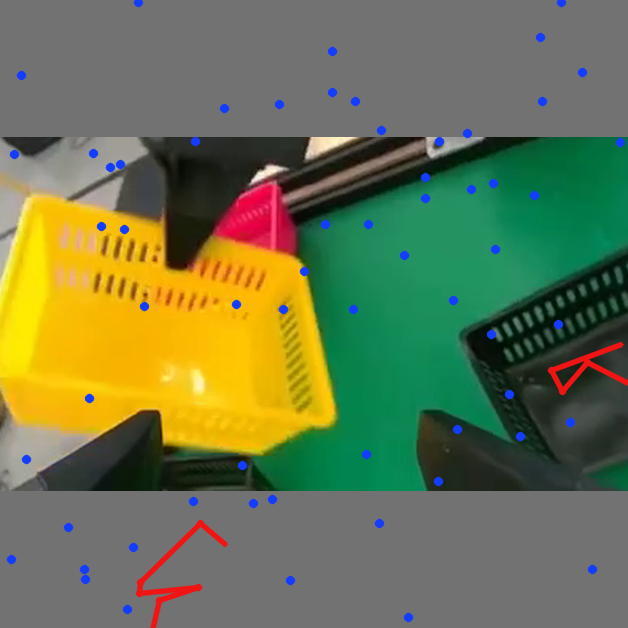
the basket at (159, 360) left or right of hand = Left.
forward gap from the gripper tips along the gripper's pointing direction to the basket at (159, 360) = 18.6 cm.
